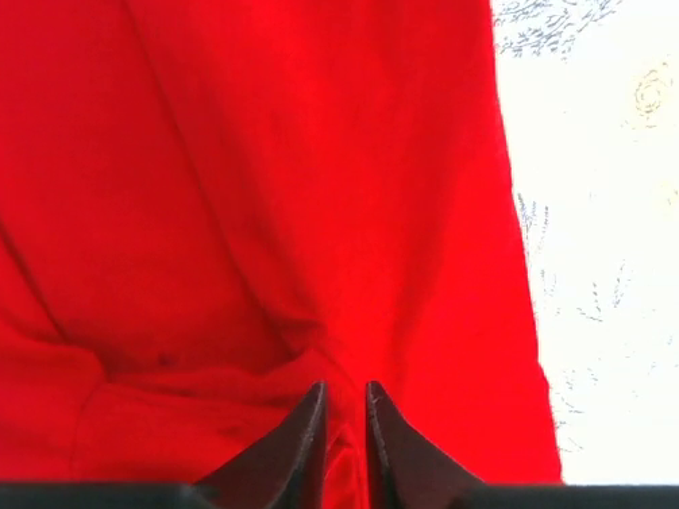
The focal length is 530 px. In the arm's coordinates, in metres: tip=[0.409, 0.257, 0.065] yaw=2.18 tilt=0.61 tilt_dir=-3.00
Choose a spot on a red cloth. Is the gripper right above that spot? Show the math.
Red cloth: pixel (197, 207)
Spot straight below the gripper: (317, 350)
Offset right in the image ≈ -0.034 m
Offset up in the image ≈ 0.048 m
Image right, in the arm's axes = (cos(yaw), sin(yaw)) = (cos(2.18), sin(2.18)) = (-0.572, 0.820)
Image up, in the arm's axes = (-sin(yaw), cos(yaw)) = (-0.820, -0.572)
Move = offset right · image right + offset up · image up = -0.034 · (-0.572, 0.820) + 0.048 · (-0.820, -0.572) = (-0.020, -0.055) m
Target = tip + move = (0.409, 0.257) + (-0.020, -0.055) = (0.389, 0.202) m
Distance to move = √((-0.020)² + (-0.055)²) = 0.059 m
Lined up (within 0.02 m)? 0.059 ≥ 0.02, so no
